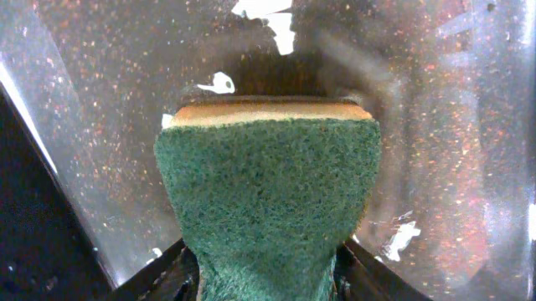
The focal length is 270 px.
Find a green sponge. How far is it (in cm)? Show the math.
Pixel: (268, 192)
Edge pixels: (169, 198), (366, 198)
Apparent size = 366 − 169 = 197 px
Actual size ≈ 5.2 cm
Depth = focal length × actual size / apparent size = 270 × 5.2 / 197 = 7.1 cm
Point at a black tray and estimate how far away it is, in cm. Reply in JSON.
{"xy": [453, 125], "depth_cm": 9.1}
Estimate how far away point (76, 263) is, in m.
0.10
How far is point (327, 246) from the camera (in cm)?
7.7
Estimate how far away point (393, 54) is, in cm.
8.4
